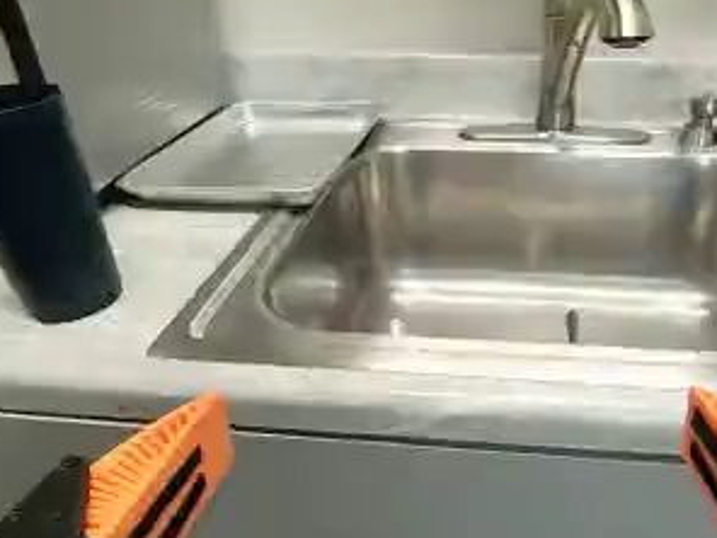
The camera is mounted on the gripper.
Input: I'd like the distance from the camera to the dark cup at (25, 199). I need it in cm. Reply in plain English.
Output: The distance between the lens and the dark cup at (25, 199) is 44.5 centimeters.
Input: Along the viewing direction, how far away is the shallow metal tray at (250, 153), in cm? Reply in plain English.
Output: The shallow metal tray at (250, 153) sits 79.7 centimeters from the camera.
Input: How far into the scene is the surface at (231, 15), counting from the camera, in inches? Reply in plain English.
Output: The distance between the lens and the surface at (231, 15) is 36.0 inches.
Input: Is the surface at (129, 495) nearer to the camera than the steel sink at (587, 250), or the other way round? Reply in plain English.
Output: Depth-wise, of the steel sink at (587, 250) and the surface at (129, 495), the nearer is the surface at (129, 495).
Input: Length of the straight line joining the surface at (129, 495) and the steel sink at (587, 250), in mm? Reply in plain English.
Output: A straight line from the surface at (129, 495) to the steel sink at (587, 250) would be 742 millimeters long.
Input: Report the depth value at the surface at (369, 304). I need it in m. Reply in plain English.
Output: Along the camera's viewing axis, the surface at (369, 304) is 0.787 meters out.
